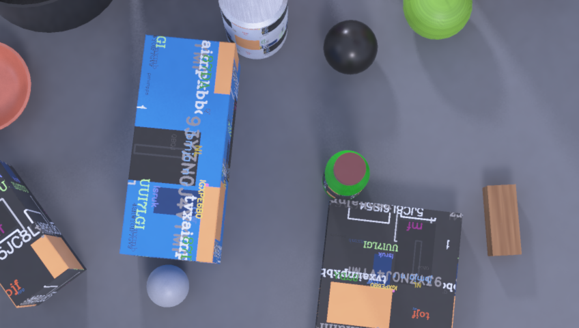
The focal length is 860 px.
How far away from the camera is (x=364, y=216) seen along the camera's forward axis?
34.50 inches

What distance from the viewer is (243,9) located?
811 millimetres

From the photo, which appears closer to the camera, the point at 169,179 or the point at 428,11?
the point at 169,179

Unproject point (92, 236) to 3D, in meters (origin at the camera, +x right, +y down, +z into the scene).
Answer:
(-0.206, 0.076, 0.904)

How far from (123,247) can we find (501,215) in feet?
1.253

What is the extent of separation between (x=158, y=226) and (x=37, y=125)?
0.686 ft

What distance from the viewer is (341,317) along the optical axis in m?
0.863

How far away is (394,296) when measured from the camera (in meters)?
0.866

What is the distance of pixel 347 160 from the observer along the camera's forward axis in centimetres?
80.9

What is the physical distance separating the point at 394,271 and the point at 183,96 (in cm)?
27.3

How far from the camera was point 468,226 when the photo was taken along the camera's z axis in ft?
2.978

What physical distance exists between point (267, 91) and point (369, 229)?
0.605ft

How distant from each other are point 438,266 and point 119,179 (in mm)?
343

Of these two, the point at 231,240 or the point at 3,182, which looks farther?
the point at 231,240

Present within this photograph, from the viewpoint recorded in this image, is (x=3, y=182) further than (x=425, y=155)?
No

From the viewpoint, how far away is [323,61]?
0.930 m

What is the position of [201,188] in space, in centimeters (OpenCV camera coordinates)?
(-8.3, 2.3, 81.1)

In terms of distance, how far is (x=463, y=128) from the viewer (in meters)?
0.921

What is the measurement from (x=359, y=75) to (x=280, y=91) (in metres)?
0.087

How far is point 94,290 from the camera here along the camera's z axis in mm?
896

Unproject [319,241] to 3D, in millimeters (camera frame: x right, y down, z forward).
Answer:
(31, 81, 905)
